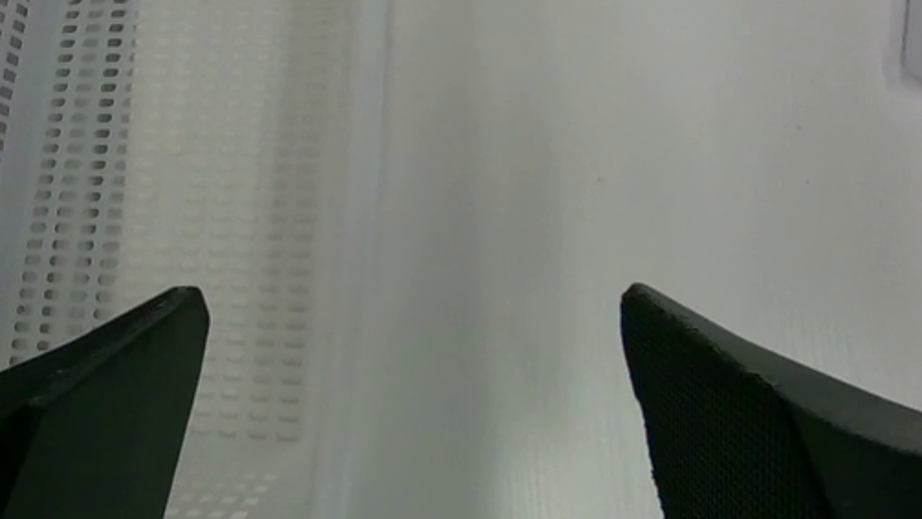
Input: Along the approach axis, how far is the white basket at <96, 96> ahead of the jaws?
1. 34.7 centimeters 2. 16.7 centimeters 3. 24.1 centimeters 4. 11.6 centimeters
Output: 3.
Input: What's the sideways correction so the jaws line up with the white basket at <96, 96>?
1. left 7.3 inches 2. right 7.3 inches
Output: 1.
